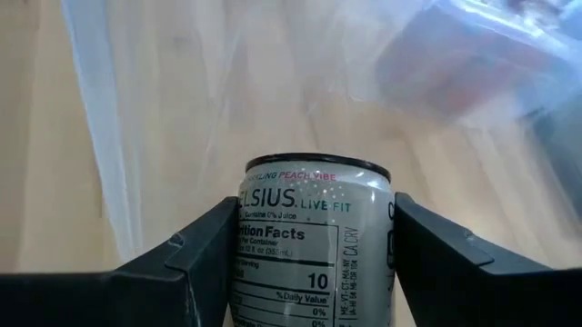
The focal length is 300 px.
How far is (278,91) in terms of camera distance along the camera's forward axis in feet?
1.020

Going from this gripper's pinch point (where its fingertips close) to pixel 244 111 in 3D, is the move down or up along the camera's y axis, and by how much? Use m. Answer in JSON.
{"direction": "up", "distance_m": 0.068}

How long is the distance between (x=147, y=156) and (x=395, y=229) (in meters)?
0.213

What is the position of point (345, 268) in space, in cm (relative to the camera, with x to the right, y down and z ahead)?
(1.5, 2.9, 8.1)

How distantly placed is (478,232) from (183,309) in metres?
0.353

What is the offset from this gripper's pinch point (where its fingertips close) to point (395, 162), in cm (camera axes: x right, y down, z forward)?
(10.4, -1.9, 21.6)

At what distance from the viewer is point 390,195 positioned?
9.6 cm

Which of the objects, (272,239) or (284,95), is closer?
(272,239)

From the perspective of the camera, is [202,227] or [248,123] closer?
[202,227]

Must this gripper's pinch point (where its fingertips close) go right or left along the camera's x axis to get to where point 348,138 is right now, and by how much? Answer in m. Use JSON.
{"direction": "right", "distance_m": 0.051}

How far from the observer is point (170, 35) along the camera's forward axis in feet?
0.967

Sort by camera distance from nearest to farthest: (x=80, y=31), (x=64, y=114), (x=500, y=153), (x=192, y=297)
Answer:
(x=192, y=297)
(x=64, y=114)
(x=80, y=31)
(x=500, y=153)

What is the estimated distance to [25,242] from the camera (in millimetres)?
196

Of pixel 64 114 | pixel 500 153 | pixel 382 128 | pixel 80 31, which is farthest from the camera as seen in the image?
pixel 500 153

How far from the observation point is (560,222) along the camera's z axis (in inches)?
14.63

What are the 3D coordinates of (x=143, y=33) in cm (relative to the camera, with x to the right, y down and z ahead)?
(-14.3, -12.6, 28.6)

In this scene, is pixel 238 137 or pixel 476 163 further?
pixel 476 163

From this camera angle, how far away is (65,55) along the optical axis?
25.3cm

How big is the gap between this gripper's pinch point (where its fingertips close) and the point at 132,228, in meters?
0.172

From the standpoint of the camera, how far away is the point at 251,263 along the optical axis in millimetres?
87

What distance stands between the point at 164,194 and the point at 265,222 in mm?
175

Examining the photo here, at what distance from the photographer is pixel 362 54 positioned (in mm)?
374

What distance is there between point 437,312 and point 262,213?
0.053 m

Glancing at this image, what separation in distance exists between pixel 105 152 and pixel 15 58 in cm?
10.9

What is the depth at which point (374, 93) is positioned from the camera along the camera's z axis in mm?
354

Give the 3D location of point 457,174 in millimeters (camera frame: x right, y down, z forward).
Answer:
(197, 15, 348)

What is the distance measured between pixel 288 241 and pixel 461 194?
322mm
